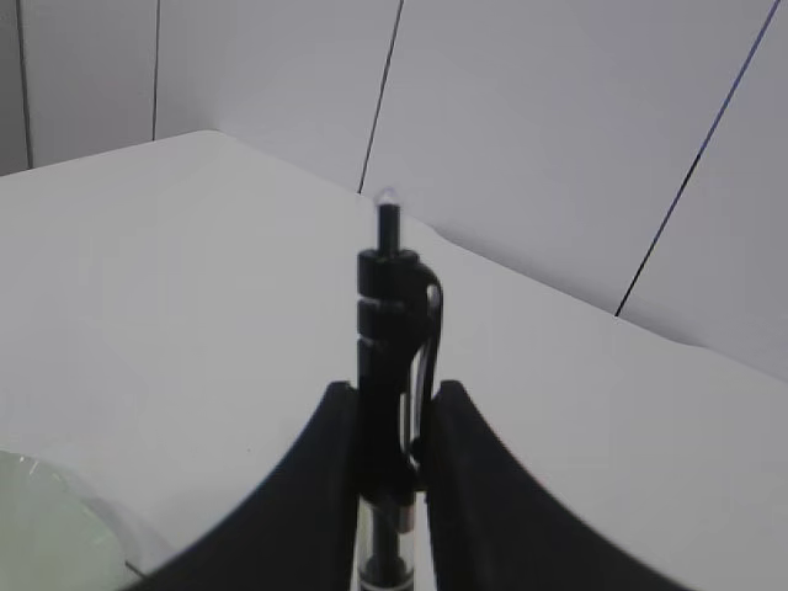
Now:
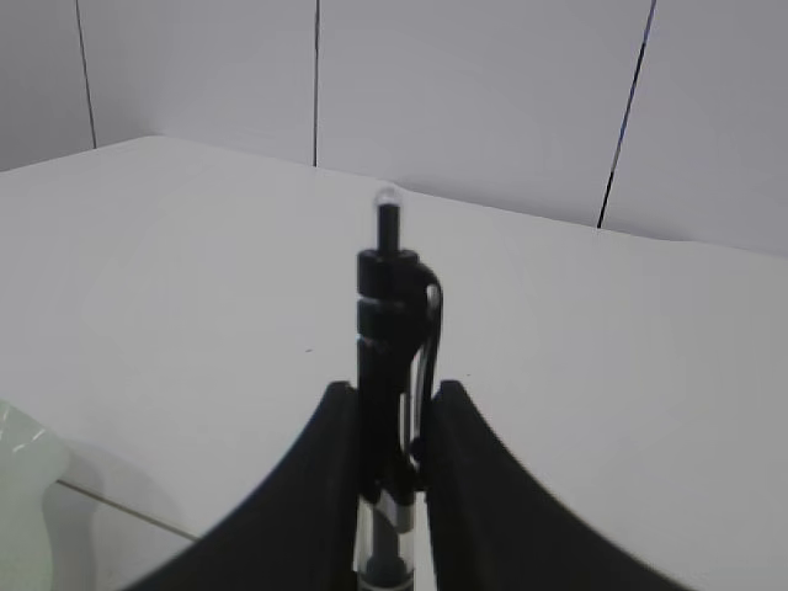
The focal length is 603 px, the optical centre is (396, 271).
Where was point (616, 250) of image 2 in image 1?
[631, 347]
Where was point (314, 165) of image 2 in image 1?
[359, 192]
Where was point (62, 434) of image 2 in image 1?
[113, 492]
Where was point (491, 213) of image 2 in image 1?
[520, 280]
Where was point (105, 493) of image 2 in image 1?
[146, 564]
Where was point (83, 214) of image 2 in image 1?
[142, 227]
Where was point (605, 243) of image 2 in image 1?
[622, 335]
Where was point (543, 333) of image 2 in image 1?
[546, 440]
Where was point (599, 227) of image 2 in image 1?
[617, 315]
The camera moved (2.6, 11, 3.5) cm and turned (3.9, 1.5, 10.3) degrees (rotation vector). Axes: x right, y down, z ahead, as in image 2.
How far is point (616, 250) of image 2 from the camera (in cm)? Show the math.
Same point in image 1: (631, 347)
Lens distortion: small
Corrected for the turn = (631, 347) rotated by (-3.9, -1.5, -10.3) degrees = (628, 346)
Shift in y = 346 - 250 = 96 px
Pixels from centre = 346 - 271 = 75 px
Depth = (focal length * move down - pixels from centre * move ahead) / shift = (603 * 11 - 75 * 3.5) / 96 = (6633 - 262.5) / 96 = 6370.5 / 96 = 66.4 cm
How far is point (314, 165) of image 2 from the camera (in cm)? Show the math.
Same point in image 1: (359, 192)
Lens distortion: small
Corrected for the turn = (359, 192) rotated by (-3.9, -1.5, -10.3) degrees = (334, 242)
Shift in y = 242 - 165 = 77 px
Pixels from centre = 242 - 271 = -29 px
Depth = (focal length * move down - pixels from centre * move ahead) / shift = (603 * 11 - (-29) * 3.5) / 77 = (6633 - (-101.5)) / 77 = 6734.5 / 77 = 87.5 cm
